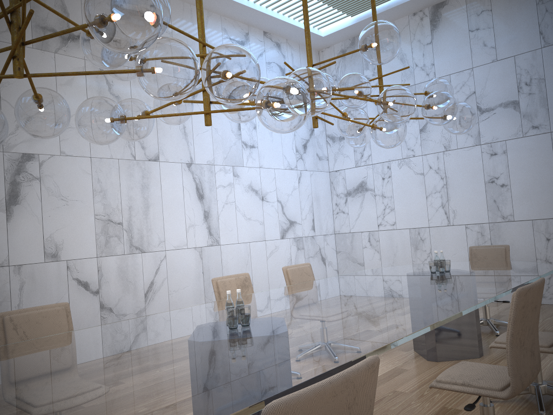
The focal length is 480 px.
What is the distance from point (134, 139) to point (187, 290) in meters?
4.08

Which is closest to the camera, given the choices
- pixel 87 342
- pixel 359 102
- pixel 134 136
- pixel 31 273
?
pixel 87 342

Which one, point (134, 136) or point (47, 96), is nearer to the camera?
point (47, 96)

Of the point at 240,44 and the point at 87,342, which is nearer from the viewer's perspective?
the point at 87,342

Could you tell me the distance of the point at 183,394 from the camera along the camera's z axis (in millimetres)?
1696

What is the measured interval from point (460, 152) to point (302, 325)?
239 inches

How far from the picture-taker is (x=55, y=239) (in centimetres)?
558

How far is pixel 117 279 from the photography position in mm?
6101

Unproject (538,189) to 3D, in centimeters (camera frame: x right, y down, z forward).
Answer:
(388, -27, 708)

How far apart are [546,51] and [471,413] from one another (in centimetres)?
579

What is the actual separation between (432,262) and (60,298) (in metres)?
4.18

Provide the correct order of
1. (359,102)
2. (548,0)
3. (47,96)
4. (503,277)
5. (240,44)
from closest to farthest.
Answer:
(47,96)
(359,102)
(503,277)
(548,0)
(240,44)

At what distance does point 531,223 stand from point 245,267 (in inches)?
173

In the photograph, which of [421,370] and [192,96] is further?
[192,96]

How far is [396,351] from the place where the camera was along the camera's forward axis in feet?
16.9

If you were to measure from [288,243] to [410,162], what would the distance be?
2.59 m

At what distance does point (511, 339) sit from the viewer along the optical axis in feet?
8.07

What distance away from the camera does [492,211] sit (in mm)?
7533

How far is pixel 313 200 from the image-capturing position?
9.20m

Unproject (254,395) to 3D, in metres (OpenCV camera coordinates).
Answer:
(-0.07, 0.64, 1.62)

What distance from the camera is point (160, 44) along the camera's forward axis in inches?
81.0

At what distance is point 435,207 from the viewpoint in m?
8.16

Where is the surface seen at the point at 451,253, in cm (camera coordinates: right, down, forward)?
(292, 77, 799)
